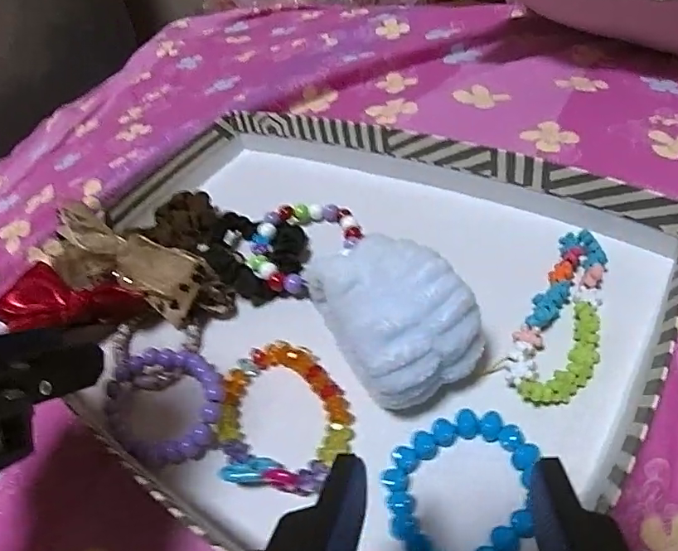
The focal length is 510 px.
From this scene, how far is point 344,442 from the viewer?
0.19 metres

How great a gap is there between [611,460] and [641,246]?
12.9 cm

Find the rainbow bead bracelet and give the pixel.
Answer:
[288,415]

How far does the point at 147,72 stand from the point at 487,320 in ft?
2.08

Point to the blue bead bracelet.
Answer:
(462, 494)

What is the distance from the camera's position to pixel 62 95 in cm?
118.7

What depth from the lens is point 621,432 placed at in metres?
0.16

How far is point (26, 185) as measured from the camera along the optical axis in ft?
1.73

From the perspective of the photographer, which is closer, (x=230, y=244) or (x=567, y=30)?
(x=230, y=244)

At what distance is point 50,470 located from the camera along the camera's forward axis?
226 mm

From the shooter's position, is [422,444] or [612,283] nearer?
[422,444]

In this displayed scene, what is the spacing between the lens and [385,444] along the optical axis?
190mm

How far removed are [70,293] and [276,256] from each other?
126mm

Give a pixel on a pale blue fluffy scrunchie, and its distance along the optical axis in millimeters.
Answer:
(404, 320), 180 millimeters

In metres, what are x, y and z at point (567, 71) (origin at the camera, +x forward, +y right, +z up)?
(0.396, 0.193, 0.190)

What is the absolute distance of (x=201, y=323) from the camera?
0.871 ft

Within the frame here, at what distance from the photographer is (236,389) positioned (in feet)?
0.73

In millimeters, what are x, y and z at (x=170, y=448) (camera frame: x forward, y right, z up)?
(204, -76, -72)

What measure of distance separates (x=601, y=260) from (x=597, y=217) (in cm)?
3.1

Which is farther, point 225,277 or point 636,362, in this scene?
point 225,277
